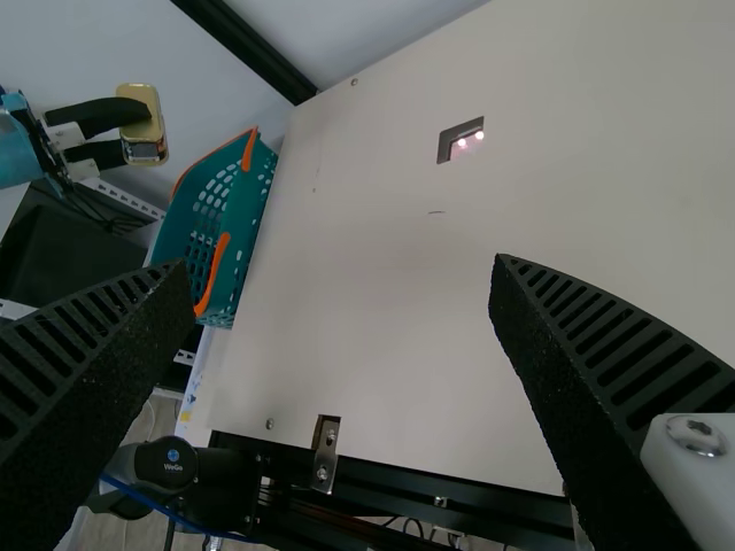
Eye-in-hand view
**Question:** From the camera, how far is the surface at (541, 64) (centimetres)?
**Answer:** Its depth is about 51.6 cm.

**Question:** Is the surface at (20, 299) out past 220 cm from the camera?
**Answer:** no

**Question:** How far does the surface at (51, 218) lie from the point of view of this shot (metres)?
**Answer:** Its depth is about 1.221 m.

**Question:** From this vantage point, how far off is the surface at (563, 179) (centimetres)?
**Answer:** Looks like 44.5 cm.

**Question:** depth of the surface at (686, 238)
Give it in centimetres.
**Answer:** Roughly 35.6 cm.

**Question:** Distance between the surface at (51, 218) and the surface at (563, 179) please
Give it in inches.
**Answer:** Estimated: 51.8 in.

